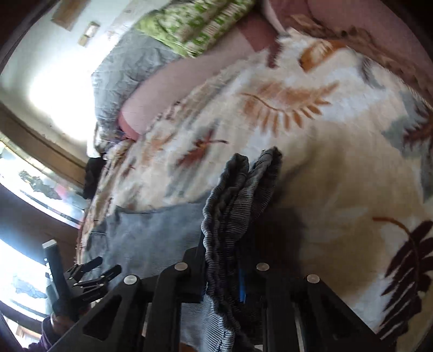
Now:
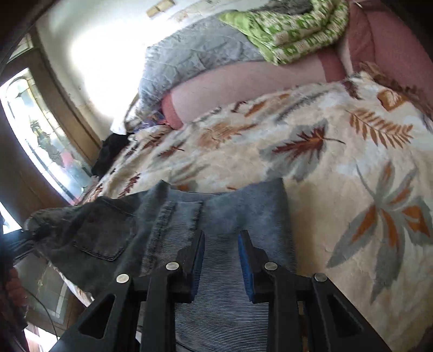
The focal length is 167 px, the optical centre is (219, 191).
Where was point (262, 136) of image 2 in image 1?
[174, 147]
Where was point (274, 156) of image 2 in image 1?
[174, 170]
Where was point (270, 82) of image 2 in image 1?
[196, 74]
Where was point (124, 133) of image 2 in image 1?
[98, 155]
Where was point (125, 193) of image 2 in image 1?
[106, 213]
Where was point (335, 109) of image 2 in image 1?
[233, 95]
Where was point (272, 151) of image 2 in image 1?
[175, 165]
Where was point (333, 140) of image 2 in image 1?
[217, 141]
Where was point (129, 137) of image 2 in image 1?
[104, 157]
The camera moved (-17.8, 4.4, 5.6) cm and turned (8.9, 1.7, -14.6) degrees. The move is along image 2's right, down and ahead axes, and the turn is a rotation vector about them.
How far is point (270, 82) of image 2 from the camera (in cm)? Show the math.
Same point in image 1: (196, 74)
Lens distortion: too large to triangulate
Depth ≈ 47.9 cm
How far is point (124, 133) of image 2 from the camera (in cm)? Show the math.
Same point in image 1: (98, 155)
Lens distortion: too large to triangulate
Depth ≈ 76.7 cm
